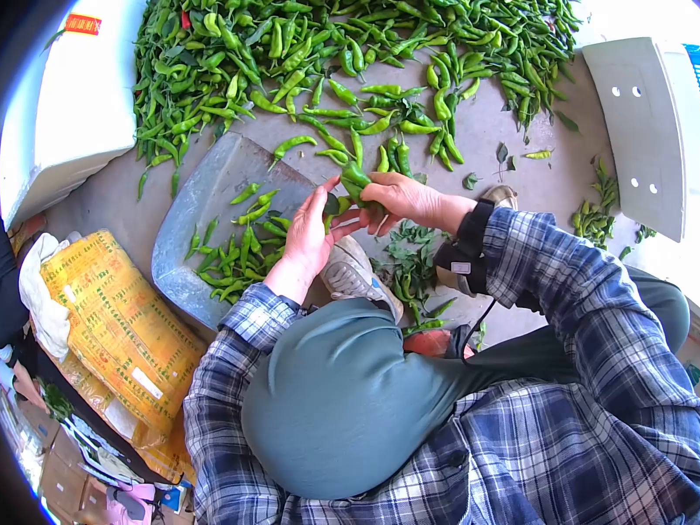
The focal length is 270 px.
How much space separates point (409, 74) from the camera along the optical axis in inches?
15.48

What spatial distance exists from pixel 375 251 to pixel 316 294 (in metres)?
0.15

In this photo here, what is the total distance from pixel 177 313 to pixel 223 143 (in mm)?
454

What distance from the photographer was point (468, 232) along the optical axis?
11.39 inches

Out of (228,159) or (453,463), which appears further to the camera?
(228,159)

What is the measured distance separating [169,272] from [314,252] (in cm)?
35.8

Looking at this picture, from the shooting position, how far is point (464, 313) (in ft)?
1.98

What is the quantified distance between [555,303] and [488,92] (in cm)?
42.8

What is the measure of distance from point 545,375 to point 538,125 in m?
0.51

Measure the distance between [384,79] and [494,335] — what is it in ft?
2.19

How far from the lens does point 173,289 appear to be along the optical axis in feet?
1.47

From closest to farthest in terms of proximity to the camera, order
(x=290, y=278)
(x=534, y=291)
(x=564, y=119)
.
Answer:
(x=534, y=291)
(x=290, y=278)
(x=564, y=119)

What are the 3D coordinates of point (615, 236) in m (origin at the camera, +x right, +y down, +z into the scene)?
(0.825, -0.096, 0.530)

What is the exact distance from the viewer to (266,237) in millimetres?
512

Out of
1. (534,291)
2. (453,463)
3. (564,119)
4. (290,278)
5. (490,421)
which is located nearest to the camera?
(453,463)

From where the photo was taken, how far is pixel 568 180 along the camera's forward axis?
472 millimetres

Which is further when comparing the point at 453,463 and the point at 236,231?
the point at 236,231

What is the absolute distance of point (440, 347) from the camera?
1.796 ft

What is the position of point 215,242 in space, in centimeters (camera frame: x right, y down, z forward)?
(-28.9, -4.5, 52.1)

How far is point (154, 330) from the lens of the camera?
0.50m

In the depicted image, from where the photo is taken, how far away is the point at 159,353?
1.554 feet

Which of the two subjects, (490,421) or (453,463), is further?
(490,421)

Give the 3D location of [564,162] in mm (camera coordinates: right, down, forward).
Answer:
(500, -250, 453)
